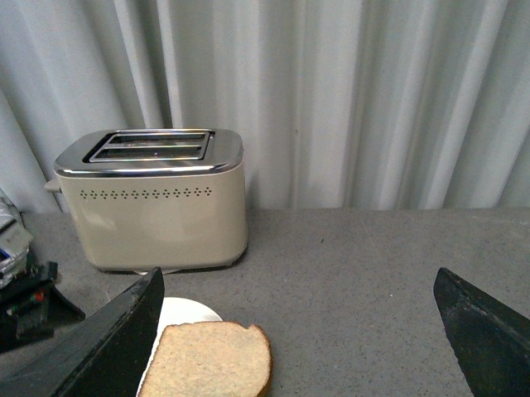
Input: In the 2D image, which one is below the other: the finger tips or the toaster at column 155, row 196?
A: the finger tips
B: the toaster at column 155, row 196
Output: A
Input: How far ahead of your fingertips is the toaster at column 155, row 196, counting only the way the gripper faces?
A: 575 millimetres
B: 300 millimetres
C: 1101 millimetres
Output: B
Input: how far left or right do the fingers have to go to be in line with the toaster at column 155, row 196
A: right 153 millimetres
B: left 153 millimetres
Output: B
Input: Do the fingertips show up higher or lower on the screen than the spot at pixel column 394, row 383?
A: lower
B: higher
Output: B
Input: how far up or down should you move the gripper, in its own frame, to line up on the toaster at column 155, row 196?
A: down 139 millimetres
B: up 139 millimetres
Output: A
